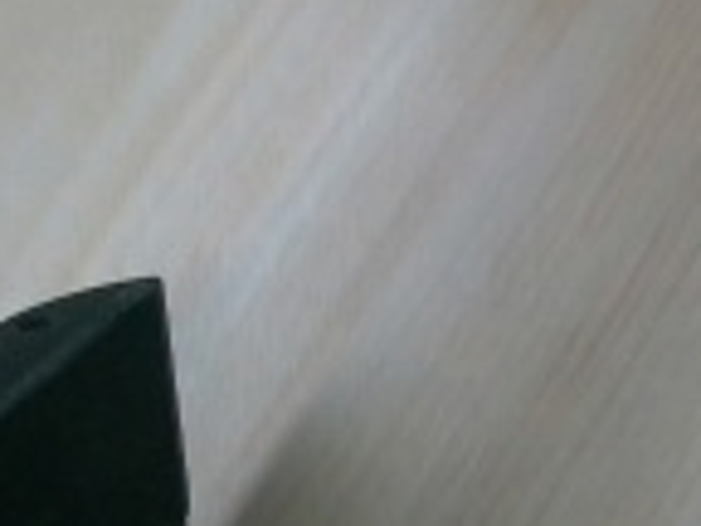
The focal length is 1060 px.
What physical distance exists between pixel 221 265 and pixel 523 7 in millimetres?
45

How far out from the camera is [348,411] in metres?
0.11

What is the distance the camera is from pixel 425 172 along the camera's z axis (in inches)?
4.65

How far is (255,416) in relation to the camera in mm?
113

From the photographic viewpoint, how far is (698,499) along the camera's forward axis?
99 millimetres

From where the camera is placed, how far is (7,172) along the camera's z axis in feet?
0.42

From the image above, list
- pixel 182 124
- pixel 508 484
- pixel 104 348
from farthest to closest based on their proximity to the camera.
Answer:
pixel 182 124, pixel 508 484, pixel 104 348

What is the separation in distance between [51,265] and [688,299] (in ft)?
0.23

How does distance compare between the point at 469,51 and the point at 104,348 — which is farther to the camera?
the point at 469,51

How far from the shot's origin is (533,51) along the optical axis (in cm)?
12.1

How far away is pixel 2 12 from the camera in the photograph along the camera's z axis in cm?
13.8

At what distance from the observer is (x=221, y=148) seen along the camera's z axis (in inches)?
4.91

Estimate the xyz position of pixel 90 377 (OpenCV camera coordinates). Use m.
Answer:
(-0.017, 0.008, 0.079)

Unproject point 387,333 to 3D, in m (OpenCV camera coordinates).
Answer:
(0.004, 0.007, 0.112)

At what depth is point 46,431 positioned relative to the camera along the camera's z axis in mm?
74

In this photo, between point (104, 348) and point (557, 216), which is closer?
point (104, 348)

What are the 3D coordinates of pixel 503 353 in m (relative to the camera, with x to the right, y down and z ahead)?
(0.016, 0.009, 0.109)

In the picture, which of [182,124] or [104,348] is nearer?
[104,348]

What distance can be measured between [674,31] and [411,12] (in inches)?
1.22

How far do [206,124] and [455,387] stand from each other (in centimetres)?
4.3

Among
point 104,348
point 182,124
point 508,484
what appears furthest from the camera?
point 182,124

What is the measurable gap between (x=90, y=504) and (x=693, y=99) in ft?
0.24

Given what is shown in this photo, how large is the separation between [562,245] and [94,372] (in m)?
0.05
